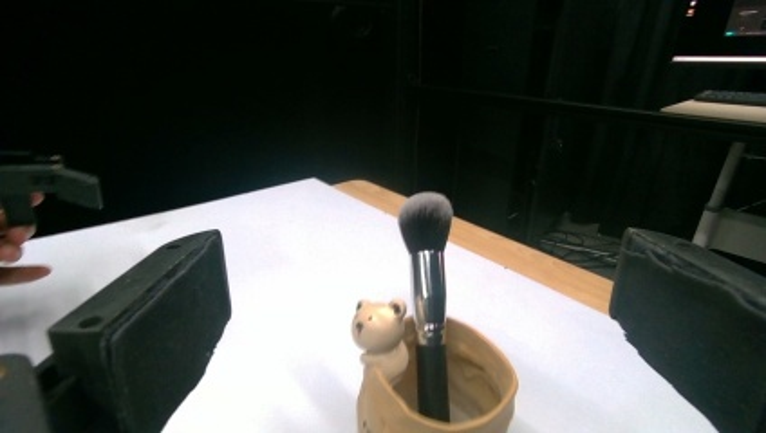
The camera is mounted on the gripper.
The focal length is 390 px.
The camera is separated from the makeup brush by 9 inches.
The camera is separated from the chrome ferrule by 8 inches.
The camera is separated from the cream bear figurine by 8 inches.
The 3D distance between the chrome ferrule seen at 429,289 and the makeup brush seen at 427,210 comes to 2 inches.
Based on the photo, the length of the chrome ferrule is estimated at 2 inches.
